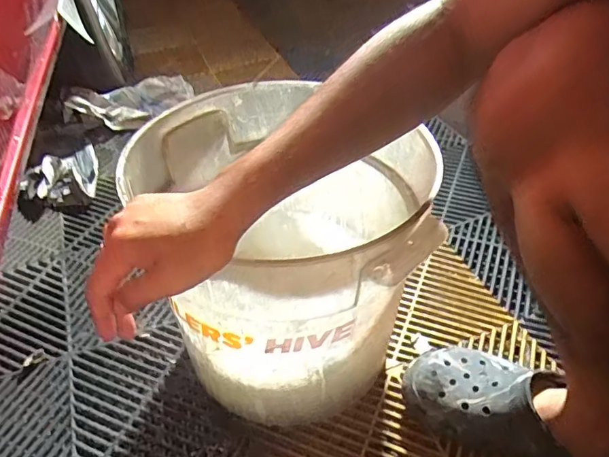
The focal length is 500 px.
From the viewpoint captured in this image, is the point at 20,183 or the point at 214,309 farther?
the point at 20,183

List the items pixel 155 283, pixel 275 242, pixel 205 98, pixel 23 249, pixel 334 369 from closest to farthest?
pixel 155 283 < pixel 334 369 < pixel 205 98 < pixel 275 242 < pixel 23 249

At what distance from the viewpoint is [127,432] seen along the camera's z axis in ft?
1.938

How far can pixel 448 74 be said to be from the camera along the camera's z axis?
39.1cm

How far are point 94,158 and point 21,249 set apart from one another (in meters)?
0.249

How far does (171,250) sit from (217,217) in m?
0.040

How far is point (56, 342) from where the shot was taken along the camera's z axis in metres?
0.689

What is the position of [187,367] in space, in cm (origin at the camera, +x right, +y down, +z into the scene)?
(-15.4, 18.3, 65.6)

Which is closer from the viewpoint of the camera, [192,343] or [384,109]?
[384,109]

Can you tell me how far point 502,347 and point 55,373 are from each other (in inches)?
23.36

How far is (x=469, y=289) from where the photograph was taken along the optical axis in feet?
2.376

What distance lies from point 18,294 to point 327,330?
0.533 metres

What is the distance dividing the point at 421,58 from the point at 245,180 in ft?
0.533

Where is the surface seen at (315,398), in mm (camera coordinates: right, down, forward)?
(11, 185, 543)

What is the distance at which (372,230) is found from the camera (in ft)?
2.151

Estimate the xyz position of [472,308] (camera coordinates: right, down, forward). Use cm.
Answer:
(23.8, 11.4, 70.9)

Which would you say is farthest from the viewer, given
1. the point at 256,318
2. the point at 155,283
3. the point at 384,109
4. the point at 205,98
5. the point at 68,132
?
the point at 68,132

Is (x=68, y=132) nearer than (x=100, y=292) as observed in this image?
No

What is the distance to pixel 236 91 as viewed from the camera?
23.29 inches

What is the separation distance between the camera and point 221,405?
60.2 cm

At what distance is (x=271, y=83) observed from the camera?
0.598m

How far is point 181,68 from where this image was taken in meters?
1.323

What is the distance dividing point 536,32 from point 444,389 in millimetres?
401
